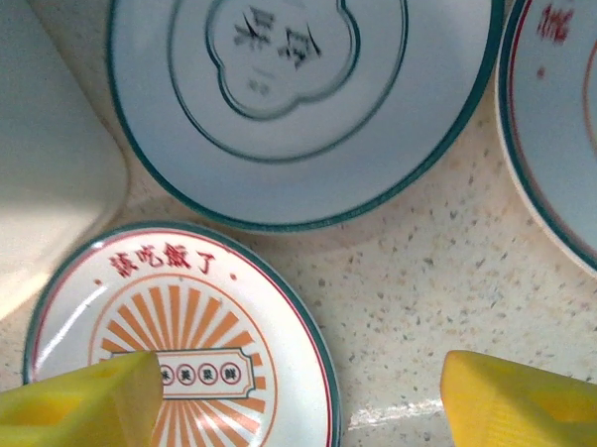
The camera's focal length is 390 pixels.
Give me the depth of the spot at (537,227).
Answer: about 16.2 cm
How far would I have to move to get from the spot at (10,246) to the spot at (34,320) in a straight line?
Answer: about 6.8 cm
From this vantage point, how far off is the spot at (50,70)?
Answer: about 20.4 cm
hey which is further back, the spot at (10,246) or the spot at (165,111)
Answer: the spot at (165,111)
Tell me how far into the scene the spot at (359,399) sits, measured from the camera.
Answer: about 18.2 cm
